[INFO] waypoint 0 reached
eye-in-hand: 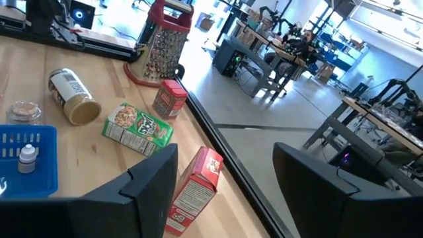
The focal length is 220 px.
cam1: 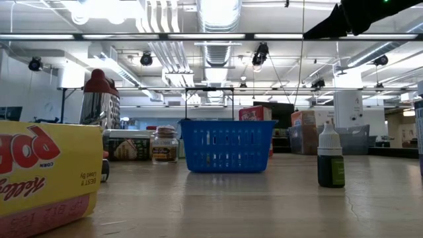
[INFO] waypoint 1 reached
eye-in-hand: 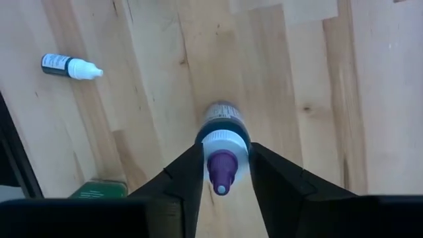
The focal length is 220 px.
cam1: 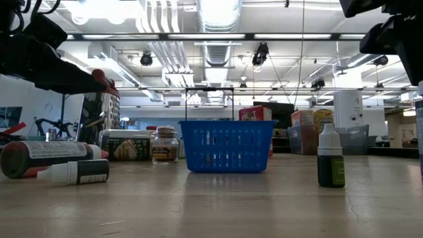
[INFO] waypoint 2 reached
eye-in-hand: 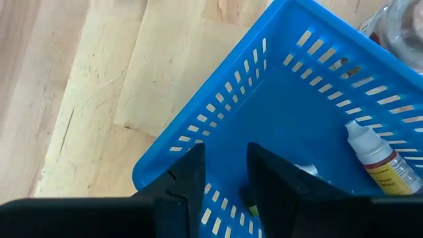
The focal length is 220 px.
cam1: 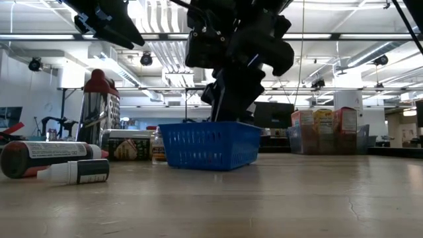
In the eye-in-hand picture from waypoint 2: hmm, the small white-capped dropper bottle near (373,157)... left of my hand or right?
Right.
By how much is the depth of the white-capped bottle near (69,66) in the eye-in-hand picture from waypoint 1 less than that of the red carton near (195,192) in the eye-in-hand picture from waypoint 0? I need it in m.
0.107 m.
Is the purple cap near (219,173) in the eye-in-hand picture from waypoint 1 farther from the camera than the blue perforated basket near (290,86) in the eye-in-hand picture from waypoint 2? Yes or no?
No.
